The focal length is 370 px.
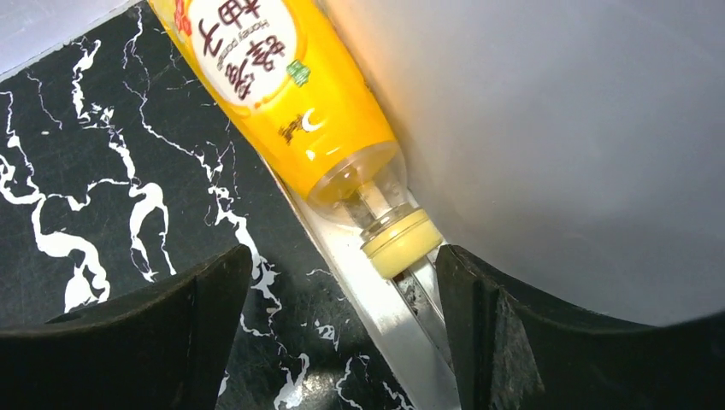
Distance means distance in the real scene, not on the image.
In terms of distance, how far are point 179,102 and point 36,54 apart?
0.336 feet

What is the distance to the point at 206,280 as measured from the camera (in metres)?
0.105

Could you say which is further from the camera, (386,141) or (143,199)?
(143,199)

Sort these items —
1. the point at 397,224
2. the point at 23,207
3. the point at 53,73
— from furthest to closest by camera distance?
1. the point at 53,73
2. the point at 23,207
3. the point at 397,224

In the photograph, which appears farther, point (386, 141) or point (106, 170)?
point (106, 170)

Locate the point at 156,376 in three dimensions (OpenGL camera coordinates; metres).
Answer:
(-0.045, -0.036, -0.080)

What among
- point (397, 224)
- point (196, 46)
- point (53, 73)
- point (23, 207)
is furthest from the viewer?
point (53, 73)

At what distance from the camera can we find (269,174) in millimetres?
172

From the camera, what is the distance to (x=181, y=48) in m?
0.173

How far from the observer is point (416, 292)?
0.499 feet

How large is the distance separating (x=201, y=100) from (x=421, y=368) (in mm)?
164

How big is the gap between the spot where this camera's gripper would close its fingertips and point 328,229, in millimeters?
17

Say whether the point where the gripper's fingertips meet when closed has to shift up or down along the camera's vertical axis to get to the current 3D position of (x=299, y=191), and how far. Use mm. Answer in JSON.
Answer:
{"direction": "up", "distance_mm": 24}

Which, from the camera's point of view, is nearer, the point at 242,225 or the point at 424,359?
the point at 424,359

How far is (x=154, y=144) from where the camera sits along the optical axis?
0.185m

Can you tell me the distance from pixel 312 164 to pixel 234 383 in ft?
0.303

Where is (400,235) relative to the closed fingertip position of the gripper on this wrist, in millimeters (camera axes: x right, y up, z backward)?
(22, 7, 12)

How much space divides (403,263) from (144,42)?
190mm

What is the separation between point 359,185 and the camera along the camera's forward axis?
14.7 cm

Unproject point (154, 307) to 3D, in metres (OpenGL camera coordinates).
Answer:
(-0.045, -0.022, -0.080)

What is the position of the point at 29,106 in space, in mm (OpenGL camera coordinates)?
(-184, 57, -202)

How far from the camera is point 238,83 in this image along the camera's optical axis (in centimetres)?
14.9

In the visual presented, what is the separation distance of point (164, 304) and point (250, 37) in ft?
0.359

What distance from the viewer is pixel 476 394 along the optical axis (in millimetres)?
104

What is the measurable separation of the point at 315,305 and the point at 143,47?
0.174 m

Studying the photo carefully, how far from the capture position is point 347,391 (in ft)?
0.463

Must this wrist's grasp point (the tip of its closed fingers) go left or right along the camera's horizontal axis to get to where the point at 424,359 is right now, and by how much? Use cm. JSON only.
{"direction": "right", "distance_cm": 3.2}
